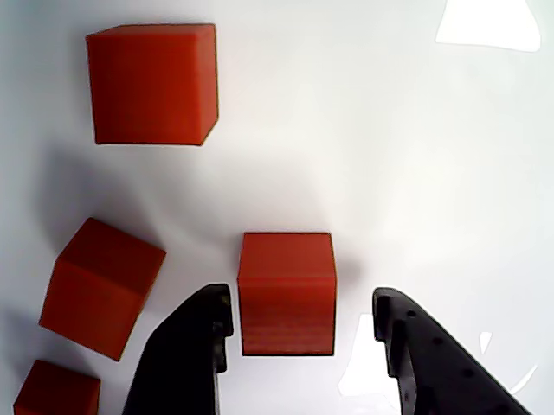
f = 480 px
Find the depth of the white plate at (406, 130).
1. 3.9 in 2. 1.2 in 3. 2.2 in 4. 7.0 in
1
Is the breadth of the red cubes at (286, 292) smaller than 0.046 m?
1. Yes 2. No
1
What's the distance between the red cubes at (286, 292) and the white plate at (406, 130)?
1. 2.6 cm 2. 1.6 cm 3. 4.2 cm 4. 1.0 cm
3
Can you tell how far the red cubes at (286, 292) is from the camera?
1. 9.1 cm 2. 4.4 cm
1
